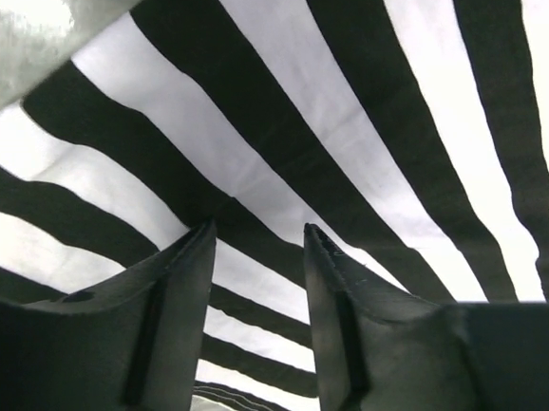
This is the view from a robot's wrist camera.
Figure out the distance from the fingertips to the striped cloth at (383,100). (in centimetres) I estimate 6.8 centimetres.
